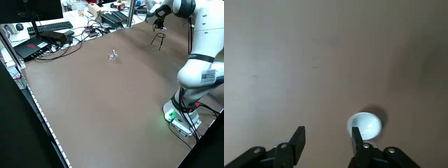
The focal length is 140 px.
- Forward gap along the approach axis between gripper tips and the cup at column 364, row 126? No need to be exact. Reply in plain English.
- Moving straight along its axis, the tool tip reaches the level of the cup at column 364, row 126 after 140 mm.
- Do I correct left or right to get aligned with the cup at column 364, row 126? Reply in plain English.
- Relative to the gripper, the cup at column 364, row 126 is on the right.
